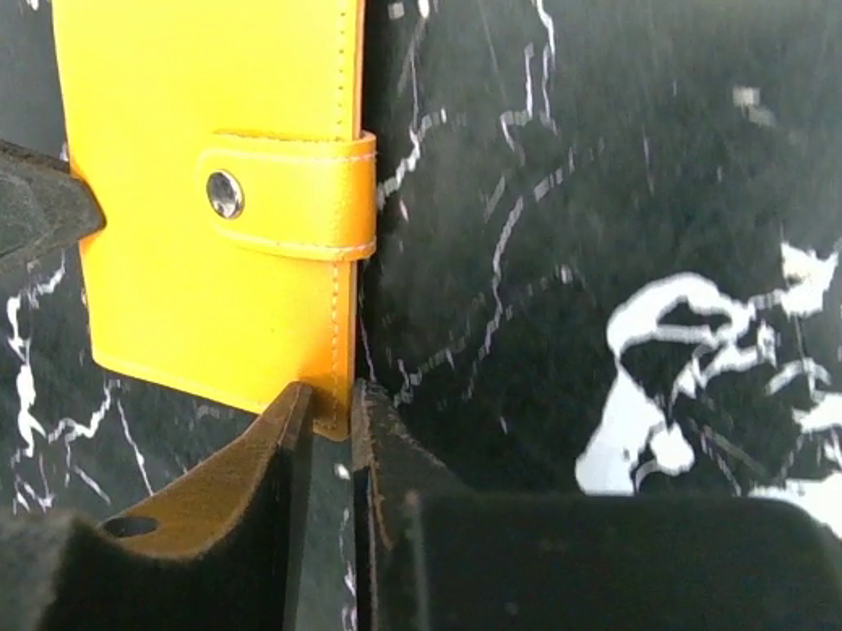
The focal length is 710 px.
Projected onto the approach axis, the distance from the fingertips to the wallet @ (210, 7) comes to 1.7 inches.
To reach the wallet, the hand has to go left.
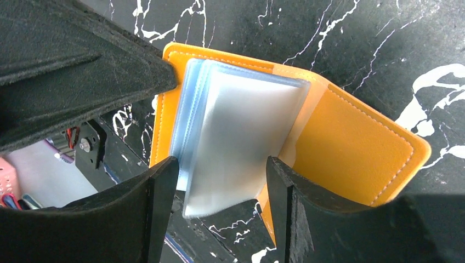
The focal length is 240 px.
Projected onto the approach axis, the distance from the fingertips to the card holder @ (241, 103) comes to 0.4 inches.
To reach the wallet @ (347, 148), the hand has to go right.
